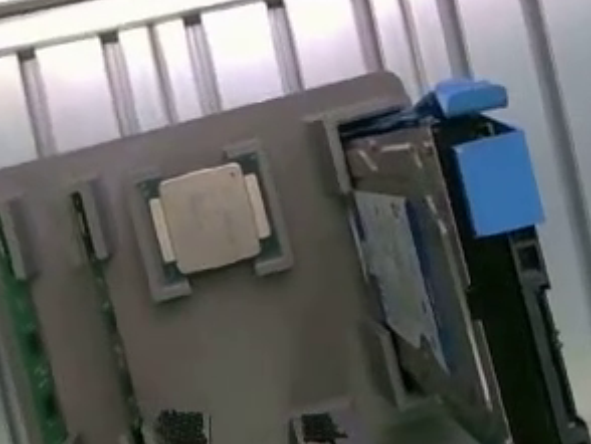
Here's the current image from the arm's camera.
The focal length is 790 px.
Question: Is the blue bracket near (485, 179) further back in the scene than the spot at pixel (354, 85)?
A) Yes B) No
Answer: B

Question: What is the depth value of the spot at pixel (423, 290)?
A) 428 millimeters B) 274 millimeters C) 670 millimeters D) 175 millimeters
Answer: B

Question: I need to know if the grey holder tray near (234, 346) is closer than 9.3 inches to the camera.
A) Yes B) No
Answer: B

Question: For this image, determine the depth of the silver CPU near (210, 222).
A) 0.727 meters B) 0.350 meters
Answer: B

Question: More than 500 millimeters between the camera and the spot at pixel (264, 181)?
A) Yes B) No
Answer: B

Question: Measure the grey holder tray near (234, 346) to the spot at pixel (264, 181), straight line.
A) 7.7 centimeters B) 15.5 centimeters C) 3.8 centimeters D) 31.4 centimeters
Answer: A

